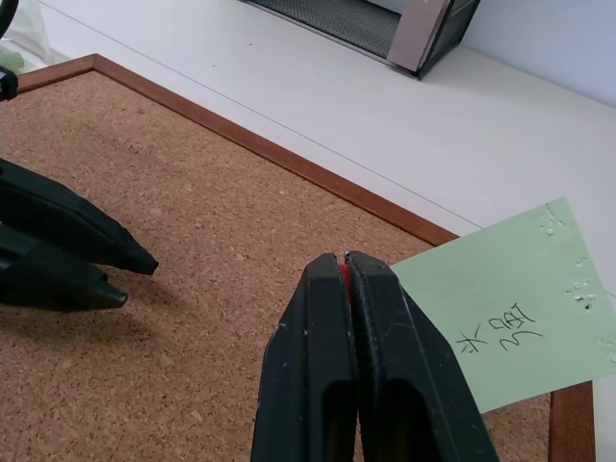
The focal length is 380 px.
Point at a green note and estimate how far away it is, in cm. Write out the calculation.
Position in the image: (514, 294)
Opposite edges: (479, 231), (544, 392)
Apparent size = sqrt((544 - 479)^2 + (392 - 231)^2) = 174 px
Actual size ≈ 5.4 cm
Distance from the camera = focal length * actual size / apparent size = 380 * 5.4 / 174 = 11.8 cm
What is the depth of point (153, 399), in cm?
13.9
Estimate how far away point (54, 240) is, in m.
0.137
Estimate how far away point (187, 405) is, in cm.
14.0
